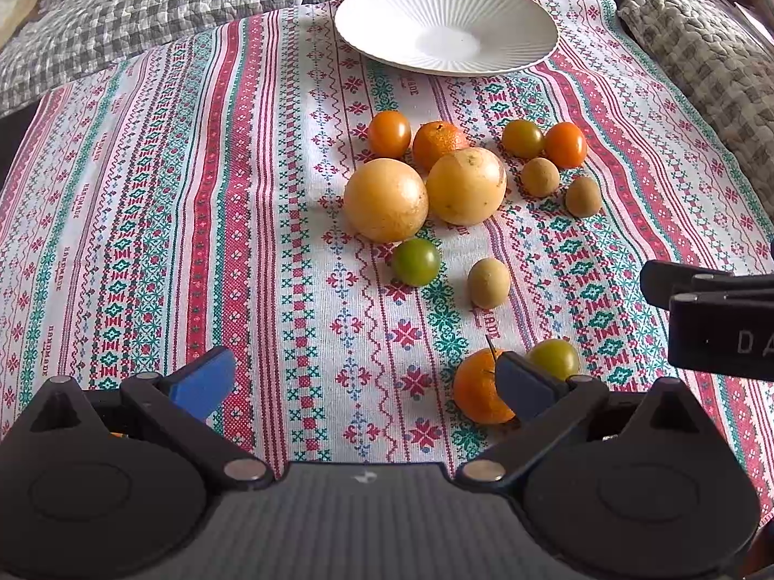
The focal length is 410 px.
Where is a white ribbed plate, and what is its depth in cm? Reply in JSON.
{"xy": [445, 25], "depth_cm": 37.5}
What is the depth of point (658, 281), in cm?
13.1
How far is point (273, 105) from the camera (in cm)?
32.9
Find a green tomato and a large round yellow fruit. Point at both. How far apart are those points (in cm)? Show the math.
Green tomato: pixel (415, 258), depth ≈ 22.9 cm
Large round yellow fruit: pixel (384, 194), depth ≈ 22.8 cm
Offset across the image ≈ 4.0 cm
Depth offset = 22.9 - 22.8 = 0.1 cm
Distance = √(offset across the image² + depth offset²) = √(4.0² + 0.1²) = 4.0 cm
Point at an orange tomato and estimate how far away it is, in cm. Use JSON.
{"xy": [566, 148], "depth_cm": 26.0}
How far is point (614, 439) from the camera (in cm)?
6.2
